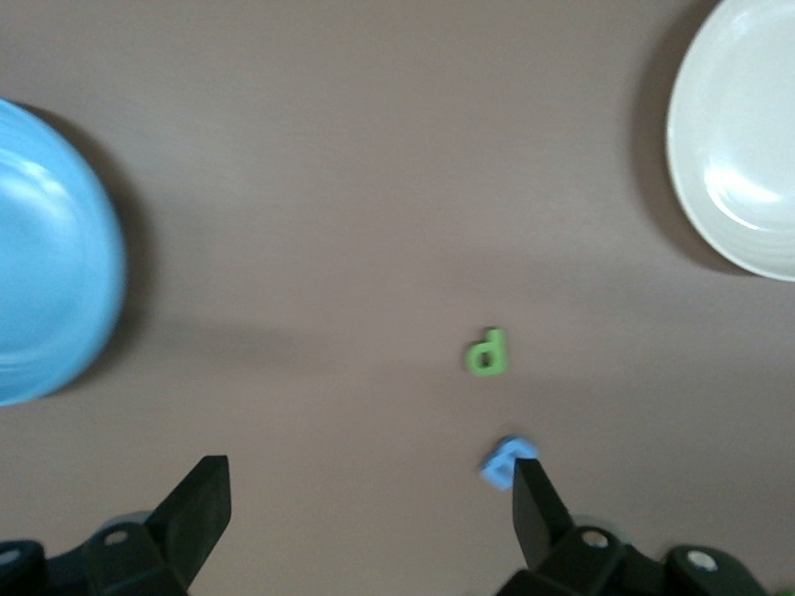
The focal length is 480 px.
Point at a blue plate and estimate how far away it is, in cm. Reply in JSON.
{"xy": [62, 248], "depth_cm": 30.2}
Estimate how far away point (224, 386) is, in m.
0.333
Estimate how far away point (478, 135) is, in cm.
30.9
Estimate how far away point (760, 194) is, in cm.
30.4
